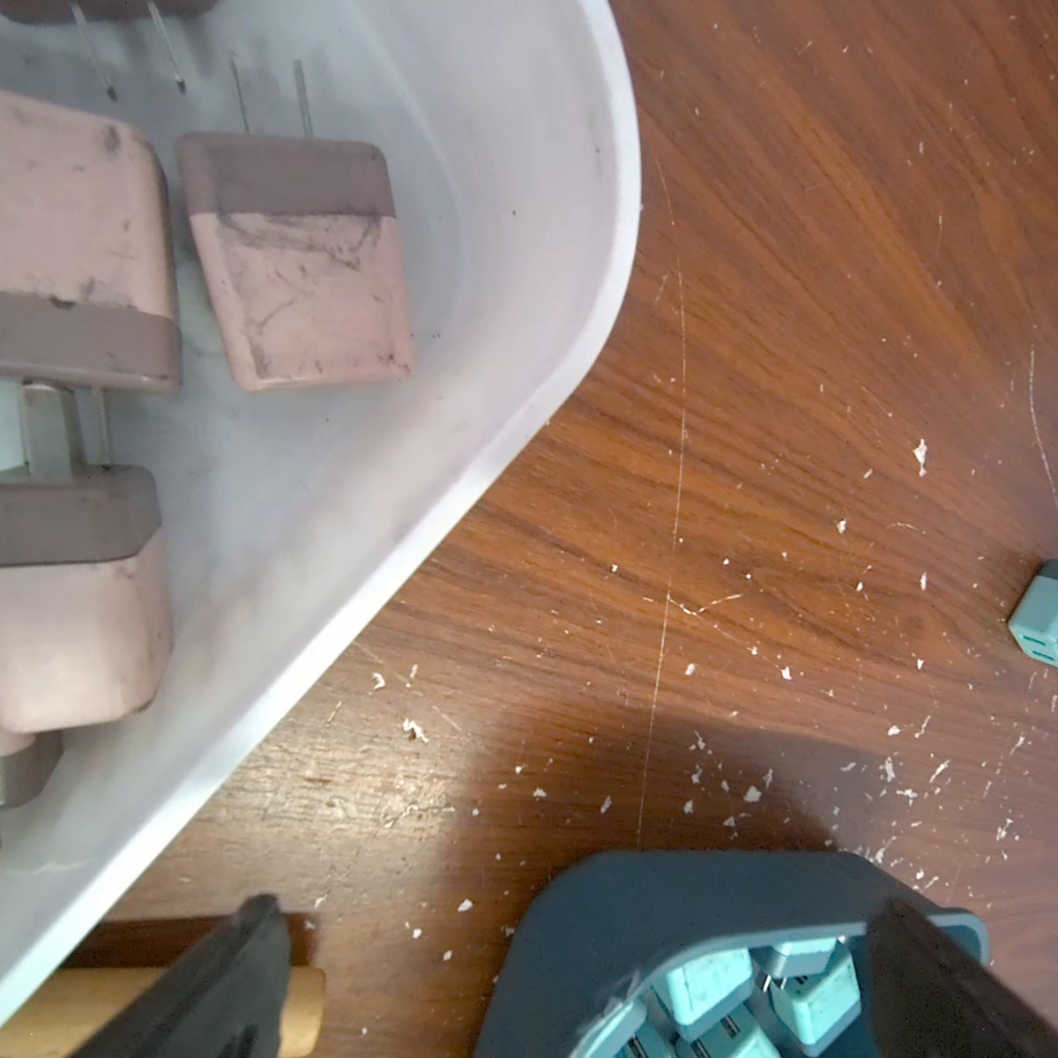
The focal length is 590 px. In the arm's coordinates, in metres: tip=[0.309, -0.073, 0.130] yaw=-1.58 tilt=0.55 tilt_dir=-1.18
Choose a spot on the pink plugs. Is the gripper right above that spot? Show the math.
Pink plugs: at (17, 220)
Going straight down, the gripper lands at: (401, 646)
Offset right in the image ≈ -0.067 m
Offset up in the image ≈ 0.100 m
Image right, in the arm's axes = (cos(yaw), sin(yaw)) = (cos(-1.58), sin(-1.58)) = (-0.009, -1.000)
Image up, in the arm's axes = (-sin(yaw), cos(yaw)) = (1.000, -0.009)
Move = offset right * image right + offset up * image up = -0.067 * (-0.009, -1.000) + 0.100 * (1.000, -0.009) = (0.101, 0.066) m
Goal = tip + move = (0.309, -0.073) + (0.101, 0.066) = (0.410, -0.007) m
Length of the move = sqrt(0.101^2 + 0.066^2) = 0.121 m
Lined up (within 0.02 m)? 0.121 >= 0.02, so no
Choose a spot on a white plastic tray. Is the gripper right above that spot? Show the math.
White plastic tray: at (548, 383)
Going straight down, the gripper lands at: (401, 646)
Offset right in the image ≈ 0.018 m
Offset up in the image ≈ 0.074 m
Image right, in the arm's axes = (cos(yaw), sin(yaw)) = (cos(-1.58), sin(-1.58)) = (-0.009, -1.000)
Image up, in the arm's axes = (-sin(yaw), cos(yaw)) = (1.000, -0.009)
Move = offset right * image right + offset up * image up = 0.018 * (-0.009, -1.000) + 0.074 * (1.000, -0.009) = (0.074, -0.019) m
Goal = tip + move = (0.309, -0.073) + (0.074, -0.019) = (0.383, -0.092) m
Length of the move = sqrt(0.074^2 + (-0.019)^2) = 0.076 m
Lined up (within 0.02 m)? 0.076 >= 0.02, so no
